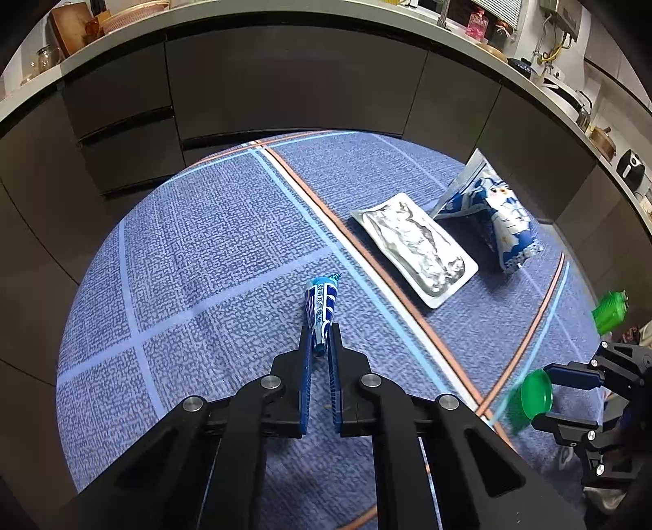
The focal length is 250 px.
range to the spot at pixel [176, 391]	4.3 inches.
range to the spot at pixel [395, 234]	6.9 inches.
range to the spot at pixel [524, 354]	5.7 inches.
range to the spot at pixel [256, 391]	2.9 inches.
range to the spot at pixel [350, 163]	9.6 inches.
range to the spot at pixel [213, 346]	5.0 inches.
